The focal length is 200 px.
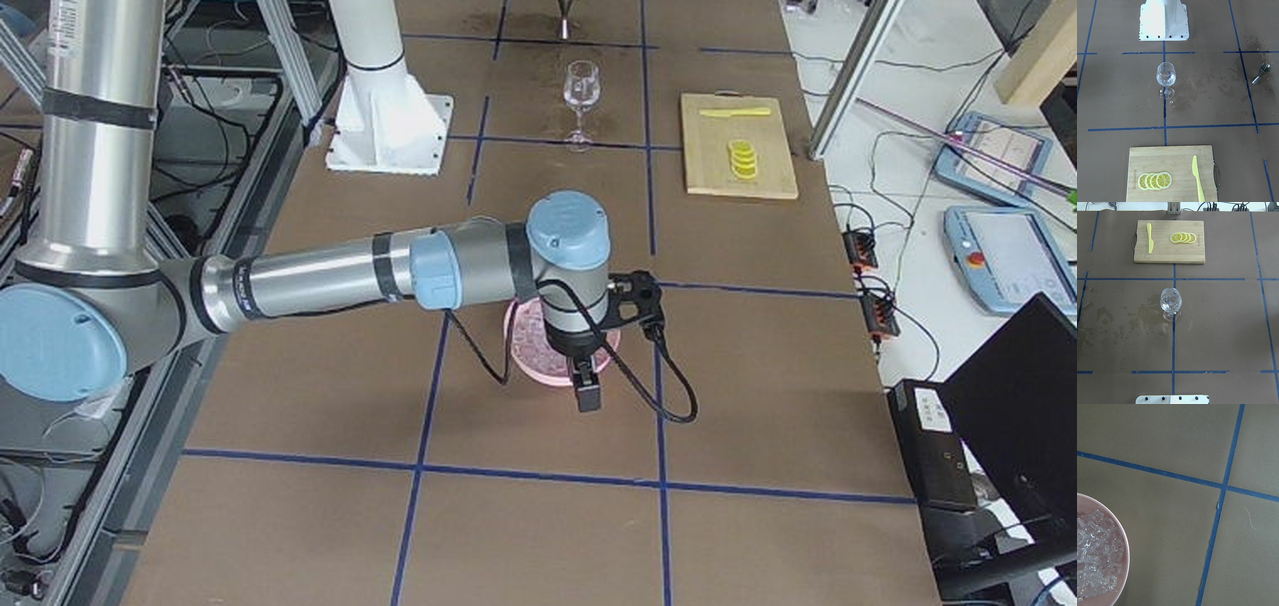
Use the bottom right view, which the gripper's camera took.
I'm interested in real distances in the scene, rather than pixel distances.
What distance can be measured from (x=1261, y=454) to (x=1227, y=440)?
74 millimetres

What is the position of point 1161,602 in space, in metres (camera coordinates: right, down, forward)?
(-0.032, 0.187, 0.387)

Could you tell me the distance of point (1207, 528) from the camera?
398mm

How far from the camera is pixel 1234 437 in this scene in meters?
0.412

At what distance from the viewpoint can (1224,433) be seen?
41.1cm

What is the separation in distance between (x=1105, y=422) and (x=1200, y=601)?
400mm

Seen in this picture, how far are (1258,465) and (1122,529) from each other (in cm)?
29.1

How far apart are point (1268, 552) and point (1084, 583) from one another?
344 millimetres

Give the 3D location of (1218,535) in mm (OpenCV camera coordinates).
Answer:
(78, 60, 398)

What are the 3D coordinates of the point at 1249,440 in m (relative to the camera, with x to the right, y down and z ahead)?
(0.145, -0.130, 0.412)

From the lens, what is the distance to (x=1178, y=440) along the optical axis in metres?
0.407

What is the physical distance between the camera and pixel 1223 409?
1.360ft

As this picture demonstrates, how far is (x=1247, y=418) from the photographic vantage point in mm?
415

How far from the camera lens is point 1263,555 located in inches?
15.71

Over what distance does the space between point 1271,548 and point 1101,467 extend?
14.59 inches

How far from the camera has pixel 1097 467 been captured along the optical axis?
39.9 cm

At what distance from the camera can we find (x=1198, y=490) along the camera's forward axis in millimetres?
402

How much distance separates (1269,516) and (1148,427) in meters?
0.300
